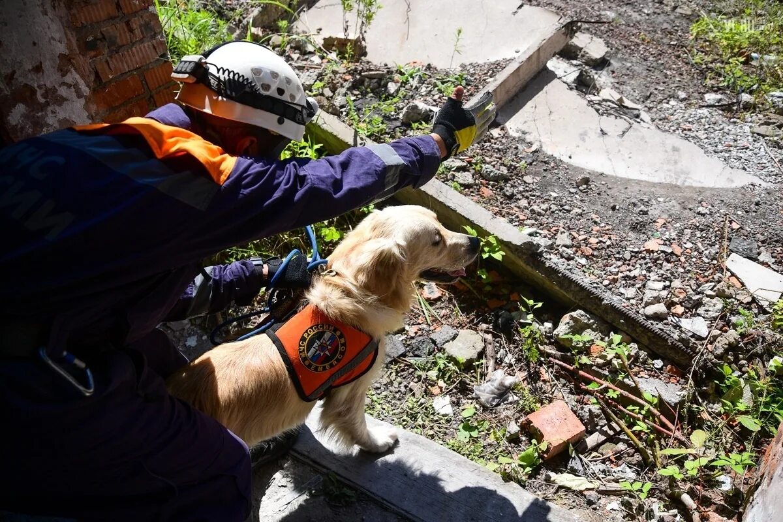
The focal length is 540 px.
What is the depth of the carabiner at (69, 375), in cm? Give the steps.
Edge pixels: (40, 347), (94, 391)
Physical span ≈ 21.4 cm
Apparent span = √((94 − 40)² + (391 − 347)²) = 70 px
Distance = focal length × physical span / apparent span = 540 × 21.4 / 70 = 165.1 cm
